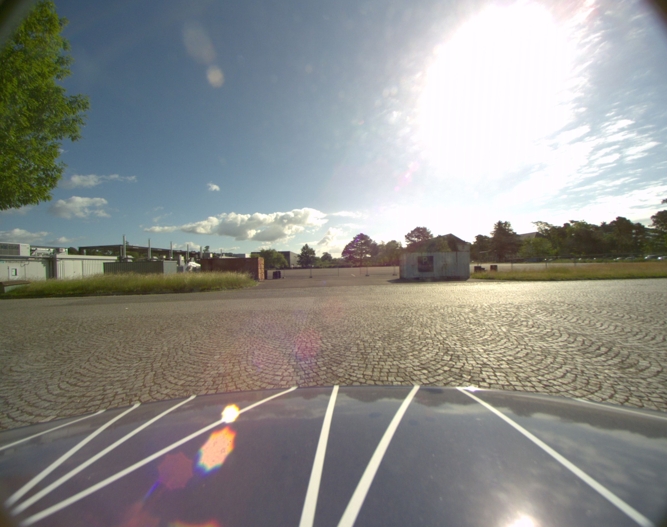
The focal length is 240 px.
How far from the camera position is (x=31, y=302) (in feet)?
46.9

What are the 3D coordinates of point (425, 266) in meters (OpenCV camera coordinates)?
(8.67, 0.24, 22.28)

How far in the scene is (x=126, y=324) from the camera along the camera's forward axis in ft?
25.1

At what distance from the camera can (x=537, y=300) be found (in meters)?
9.44

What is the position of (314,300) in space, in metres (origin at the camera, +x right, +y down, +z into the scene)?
(-0.91, 1.76, 11.52)

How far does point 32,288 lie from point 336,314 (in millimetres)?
25052

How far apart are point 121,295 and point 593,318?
24.7 metres

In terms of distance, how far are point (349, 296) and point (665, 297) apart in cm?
1299

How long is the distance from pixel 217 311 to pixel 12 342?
4868mm

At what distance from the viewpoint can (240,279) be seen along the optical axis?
66.9 ft

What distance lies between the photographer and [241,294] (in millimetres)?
15532

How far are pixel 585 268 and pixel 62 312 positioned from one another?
36.0m

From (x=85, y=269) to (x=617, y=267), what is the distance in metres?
69.6

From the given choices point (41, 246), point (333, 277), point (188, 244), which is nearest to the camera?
point (333, 277)

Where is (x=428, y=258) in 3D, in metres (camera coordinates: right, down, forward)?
(8.97, -0.51, 22.31)

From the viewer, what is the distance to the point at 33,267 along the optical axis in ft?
109

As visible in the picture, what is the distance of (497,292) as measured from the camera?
12287 millimetres

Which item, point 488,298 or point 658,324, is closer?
point 658,324

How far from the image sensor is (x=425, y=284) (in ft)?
60.1

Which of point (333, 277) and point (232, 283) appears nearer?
point (232, 283)

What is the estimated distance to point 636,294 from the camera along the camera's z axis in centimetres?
1030

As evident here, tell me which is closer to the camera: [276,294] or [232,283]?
[276,294]

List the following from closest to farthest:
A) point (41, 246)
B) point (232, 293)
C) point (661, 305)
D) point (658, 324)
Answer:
point (658, 324), point (661, 305), point (232, 293), point (41, 246)
